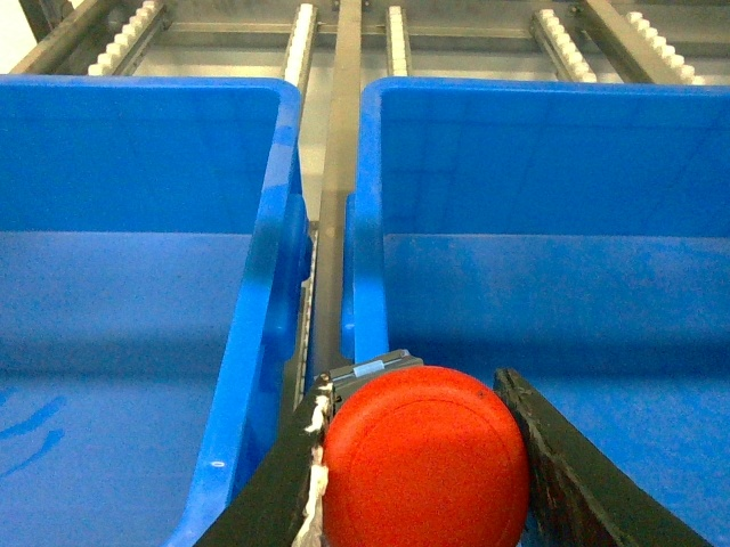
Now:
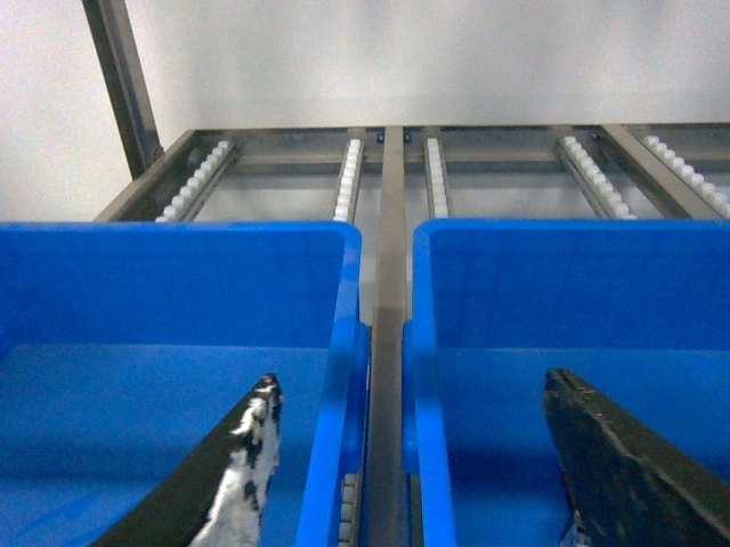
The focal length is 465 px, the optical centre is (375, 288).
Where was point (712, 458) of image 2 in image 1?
[661, 342]
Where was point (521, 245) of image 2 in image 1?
[486, 112]
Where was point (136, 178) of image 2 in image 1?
[40, 40]
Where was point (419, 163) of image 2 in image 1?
[379, 36]
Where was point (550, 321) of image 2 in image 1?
[512, 204]
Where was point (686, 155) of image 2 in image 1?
[668, 35]
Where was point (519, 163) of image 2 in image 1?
[490, 40]
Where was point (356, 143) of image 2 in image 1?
[308, 8]
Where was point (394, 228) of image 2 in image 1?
[347, 105]
